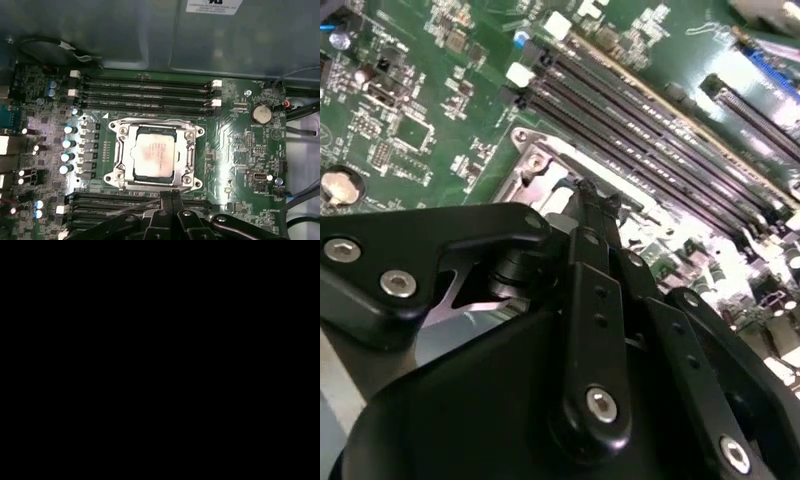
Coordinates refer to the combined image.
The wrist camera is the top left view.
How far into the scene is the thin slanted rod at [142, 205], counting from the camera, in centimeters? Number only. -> 20.0
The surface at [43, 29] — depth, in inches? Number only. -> 6.1
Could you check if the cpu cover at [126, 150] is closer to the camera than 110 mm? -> No
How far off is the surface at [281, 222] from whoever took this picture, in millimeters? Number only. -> 203
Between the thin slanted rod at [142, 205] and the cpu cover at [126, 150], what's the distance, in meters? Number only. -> 0.057
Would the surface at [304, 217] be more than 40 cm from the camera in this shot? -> No
